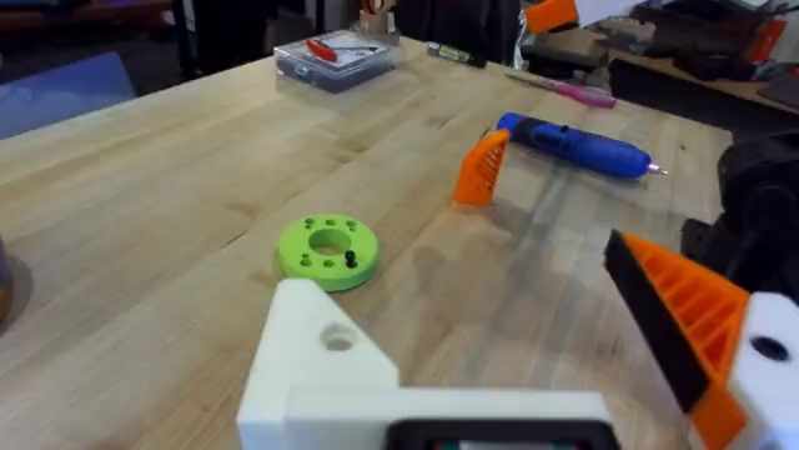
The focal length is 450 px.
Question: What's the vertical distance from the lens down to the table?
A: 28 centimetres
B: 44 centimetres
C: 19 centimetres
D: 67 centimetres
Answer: A

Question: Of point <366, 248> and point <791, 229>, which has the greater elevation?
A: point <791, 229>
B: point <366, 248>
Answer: A

